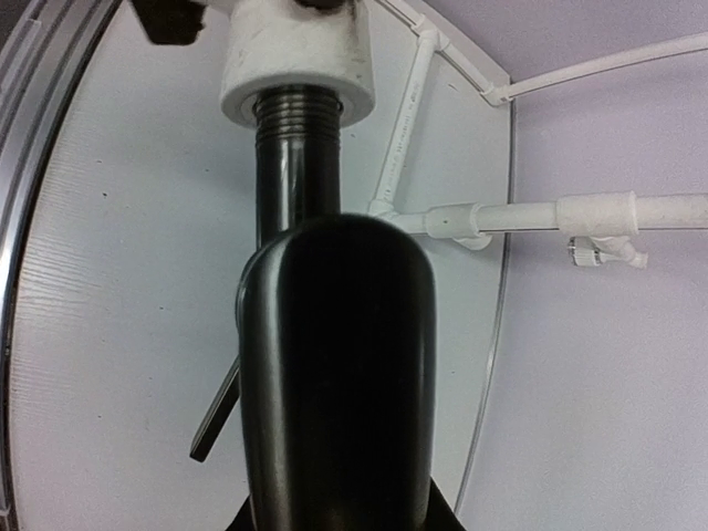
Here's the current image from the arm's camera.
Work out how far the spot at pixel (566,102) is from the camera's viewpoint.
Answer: Close to 65.0 cm.
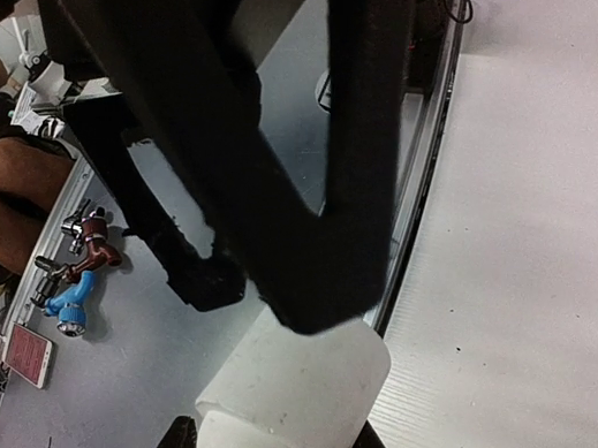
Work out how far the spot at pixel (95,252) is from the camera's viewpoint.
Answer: Close to 47.9 cm.
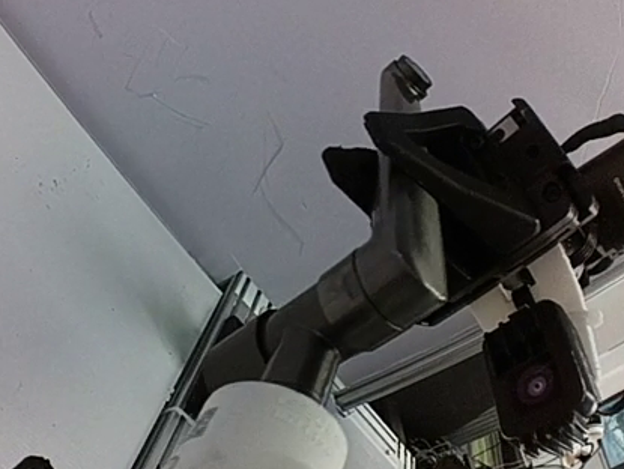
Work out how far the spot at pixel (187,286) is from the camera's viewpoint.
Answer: Close to 72.6 cm.
